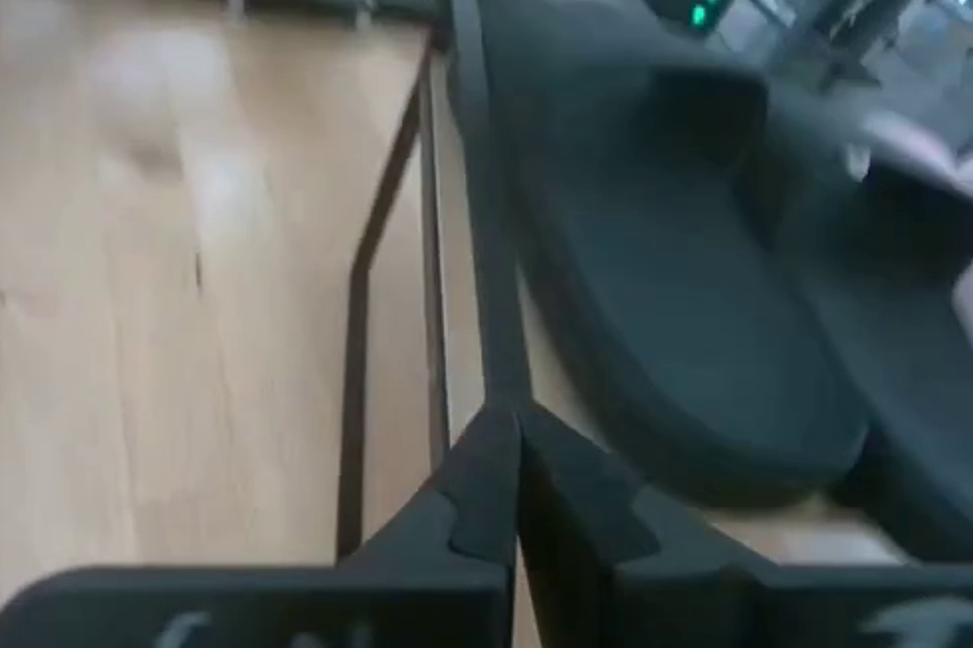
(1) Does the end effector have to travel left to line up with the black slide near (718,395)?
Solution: No.
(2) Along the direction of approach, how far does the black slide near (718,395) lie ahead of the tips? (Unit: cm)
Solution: Approx. 5.7 centimetres.
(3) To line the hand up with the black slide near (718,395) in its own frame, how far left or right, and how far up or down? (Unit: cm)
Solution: Right: 5.6 centimetres, then down: 2.0 centimetres.
